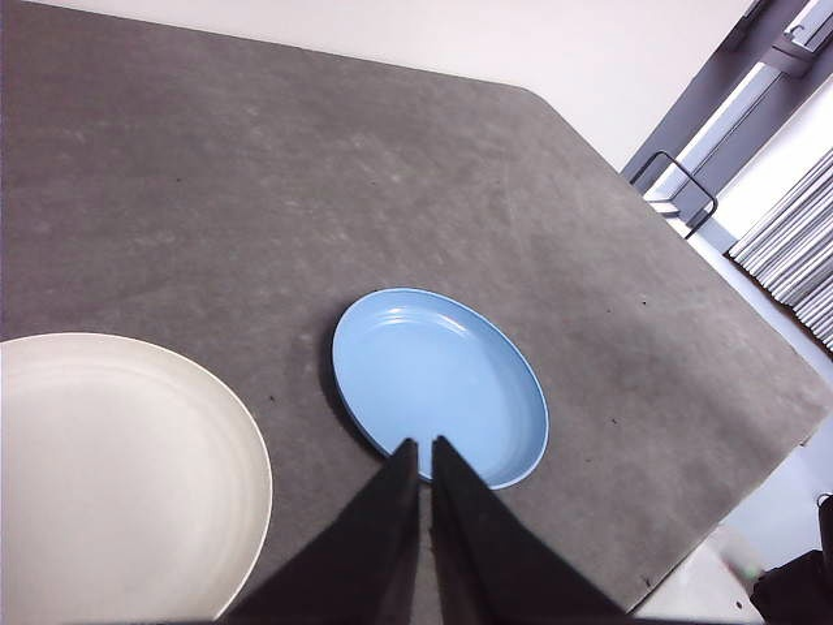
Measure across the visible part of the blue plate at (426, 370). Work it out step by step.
Real span ≈ 19.7 cm
Edge pixels: (337, 327), (543, 451)
Apparent span = √((543 - 337)² + (451 - 327)²) = 240 px
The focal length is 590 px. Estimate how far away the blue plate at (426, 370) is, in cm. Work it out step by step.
Distance from the camera = focal length × real span / apparent span = 590 × 19.7 / 240 = 48.4 cm
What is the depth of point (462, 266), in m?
0.664
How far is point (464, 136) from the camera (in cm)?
89.7
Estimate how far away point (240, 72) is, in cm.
71.9
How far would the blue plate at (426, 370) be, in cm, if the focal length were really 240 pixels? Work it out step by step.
Distance from the camera = focal length × real span / apparent span = 240 × 19.7 / 240 = 19.7 cm
